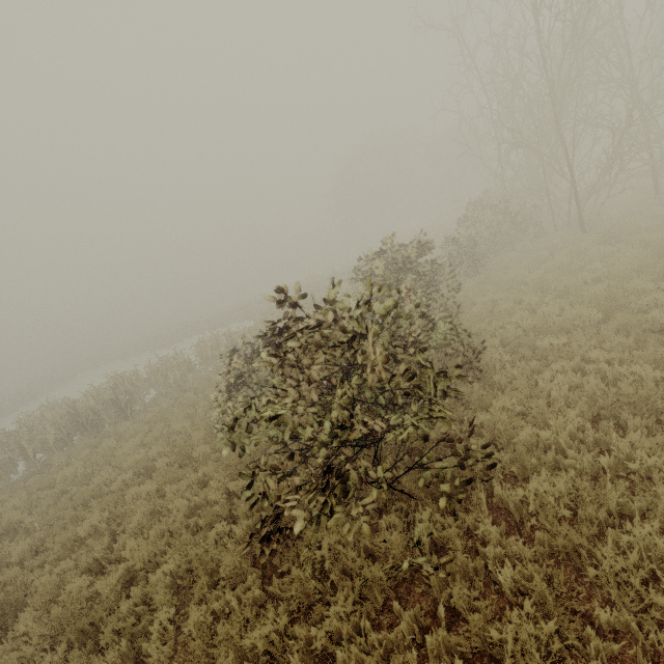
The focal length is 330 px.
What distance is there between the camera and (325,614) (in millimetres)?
3932

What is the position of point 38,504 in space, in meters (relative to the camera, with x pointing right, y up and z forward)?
(-9.10, -5.36, 10.30)

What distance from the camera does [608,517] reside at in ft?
12.8

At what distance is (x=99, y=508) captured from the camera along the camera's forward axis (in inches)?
316

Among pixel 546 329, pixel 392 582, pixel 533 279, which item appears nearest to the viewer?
pixel 392 582

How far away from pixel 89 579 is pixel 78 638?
1.24m

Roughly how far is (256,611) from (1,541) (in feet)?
26.5

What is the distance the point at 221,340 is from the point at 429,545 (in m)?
17.7

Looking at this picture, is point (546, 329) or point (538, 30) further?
point (538, 30)

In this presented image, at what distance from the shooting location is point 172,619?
477cm

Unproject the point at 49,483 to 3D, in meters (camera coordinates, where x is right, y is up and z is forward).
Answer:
(-9.31, -5.00, 10.93)

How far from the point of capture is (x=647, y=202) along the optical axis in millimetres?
14969

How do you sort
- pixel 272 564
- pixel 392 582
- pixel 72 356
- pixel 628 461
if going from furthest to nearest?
pixel 72 356 → pixel 272 564 → pixel 628 461 → pixel 392 582

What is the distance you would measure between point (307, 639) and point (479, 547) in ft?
7.55

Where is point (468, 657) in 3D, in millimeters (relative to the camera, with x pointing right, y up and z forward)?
(1374, -3276, 3344)

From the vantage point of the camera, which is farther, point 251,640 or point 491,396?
point 491,396

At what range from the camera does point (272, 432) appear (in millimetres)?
4527

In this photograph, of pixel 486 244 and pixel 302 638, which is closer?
pixel 302 638

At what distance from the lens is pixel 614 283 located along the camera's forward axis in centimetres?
943

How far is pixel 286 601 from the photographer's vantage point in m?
4.40

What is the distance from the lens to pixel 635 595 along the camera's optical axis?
3.06 metres
